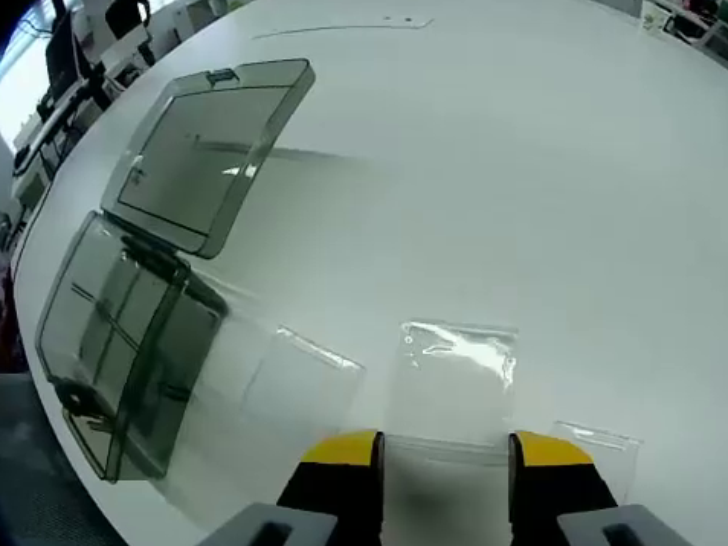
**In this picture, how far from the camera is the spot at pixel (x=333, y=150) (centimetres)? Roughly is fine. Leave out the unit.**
21

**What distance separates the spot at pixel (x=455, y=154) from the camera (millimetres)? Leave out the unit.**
192

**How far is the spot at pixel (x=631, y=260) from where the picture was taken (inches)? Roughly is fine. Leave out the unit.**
5

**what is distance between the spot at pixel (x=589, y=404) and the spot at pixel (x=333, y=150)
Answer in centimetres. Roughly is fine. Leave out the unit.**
22

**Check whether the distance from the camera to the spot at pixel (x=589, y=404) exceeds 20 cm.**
no

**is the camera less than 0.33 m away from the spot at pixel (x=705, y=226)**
yes

